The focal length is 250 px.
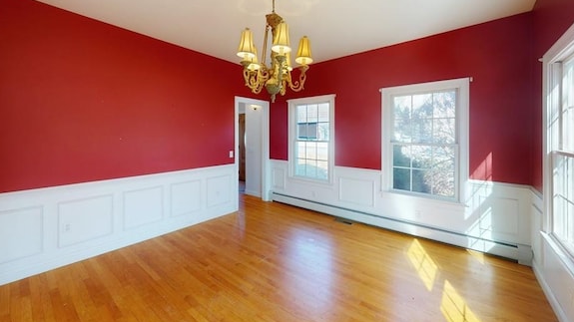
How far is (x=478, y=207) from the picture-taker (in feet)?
10.6

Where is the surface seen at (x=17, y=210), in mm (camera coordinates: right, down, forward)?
(-2715, 501, 2443)

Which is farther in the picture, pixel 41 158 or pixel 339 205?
pixel 339 205

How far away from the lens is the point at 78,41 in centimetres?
275

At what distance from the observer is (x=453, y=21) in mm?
3031

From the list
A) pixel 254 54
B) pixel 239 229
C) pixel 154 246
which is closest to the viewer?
pixel 254 54

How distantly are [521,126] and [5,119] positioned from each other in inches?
214

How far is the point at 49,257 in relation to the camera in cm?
264

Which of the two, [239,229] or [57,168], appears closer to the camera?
[57,168]

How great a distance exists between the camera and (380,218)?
13.1 ft

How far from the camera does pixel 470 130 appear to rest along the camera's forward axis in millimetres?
3231

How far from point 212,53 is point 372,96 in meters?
2.72

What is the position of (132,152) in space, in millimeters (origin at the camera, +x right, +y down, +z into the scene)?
(-2089, -123, 3301)

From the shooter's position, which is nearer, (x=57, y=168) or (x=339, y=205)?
(x=57, y=168)

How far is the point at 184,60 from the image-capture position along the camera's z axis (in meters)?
3.82

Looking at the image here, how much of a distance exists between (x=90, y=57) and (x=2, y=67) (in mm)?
765

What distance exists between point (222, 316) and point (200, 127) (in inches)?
115

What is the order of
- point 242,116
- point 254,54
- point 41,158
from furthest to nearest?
point 242,116
point 41,158
point 254,54

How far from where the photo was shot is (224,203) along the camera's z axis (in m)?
4.55

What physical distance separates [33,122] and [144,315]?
7.43 ft

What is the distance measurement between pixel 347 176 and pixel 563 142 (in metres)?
2.61

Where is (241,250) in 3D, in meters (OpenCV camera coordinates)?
(-0.59, 1.13, 3.16)

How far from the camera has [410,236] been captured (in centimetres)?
367
